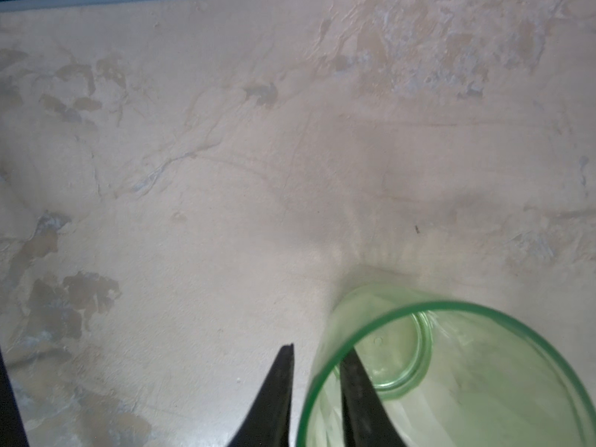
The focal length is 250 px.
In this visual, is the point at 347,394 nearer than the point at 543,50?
Yes

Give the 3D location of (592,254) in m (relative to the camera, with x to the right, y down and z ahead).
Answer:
(0.186, 0.018, 0.144)

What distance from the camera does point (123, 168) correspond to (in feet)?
0.577

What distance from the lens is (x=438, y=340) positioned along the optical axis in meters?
0.151

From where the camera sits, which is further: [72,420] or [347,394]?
[72,420]

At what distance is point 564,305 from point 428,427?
0.110 metres

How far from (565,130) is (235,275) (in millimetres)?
231

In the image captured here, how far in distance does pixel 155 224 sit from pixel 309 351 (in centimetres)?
12.5

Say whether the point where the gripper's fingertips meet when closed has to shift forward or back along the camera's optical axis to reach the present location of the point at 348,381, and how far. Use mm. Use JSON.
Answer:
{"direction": "back", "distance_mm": 21}

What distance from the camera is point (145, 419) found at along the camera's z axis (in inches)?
6.51

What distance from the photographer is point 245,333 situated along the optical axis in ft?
0.532

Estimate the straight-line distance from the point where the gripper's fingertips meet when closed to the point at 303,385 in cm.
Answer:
7.6

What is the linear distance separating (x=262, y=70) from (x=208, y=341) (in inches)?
6.68

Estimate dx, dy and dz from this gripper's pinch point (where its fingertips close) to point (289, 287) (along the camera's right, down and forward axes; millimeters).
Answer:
(-12, -11, 67)

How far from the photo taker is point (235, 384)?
161 millimetres

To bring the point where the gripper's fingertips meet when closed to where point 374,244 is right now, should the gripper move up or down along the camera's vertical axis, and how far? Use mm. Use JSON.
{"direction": "up", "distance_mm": 37}

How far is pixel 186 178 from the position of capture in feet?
0.563

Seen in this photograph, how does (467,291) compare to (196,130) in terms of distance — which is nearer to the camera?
(467,291)

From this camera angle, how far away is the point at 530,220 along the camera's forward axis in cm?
14.9

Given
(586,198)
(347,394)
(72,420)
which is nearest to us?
(347,394)

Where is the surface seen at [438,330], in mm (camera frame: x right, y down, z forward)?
(88, 62, 151)

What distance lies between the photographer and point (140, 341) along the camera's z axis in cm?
16.8

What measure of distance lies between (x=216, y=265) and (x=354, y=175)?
10.4 cm

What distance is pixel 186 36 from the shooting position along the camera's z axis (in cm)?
17.8

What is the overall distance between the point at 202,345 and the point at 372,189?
143 mm

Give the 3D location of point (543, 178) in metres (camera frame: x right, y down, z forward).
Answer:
(0.158, -0.027, 0.149)

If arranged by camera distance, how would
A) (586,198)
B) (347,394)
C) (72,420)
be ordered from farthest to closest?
(72,420), (586,198), (347,394)
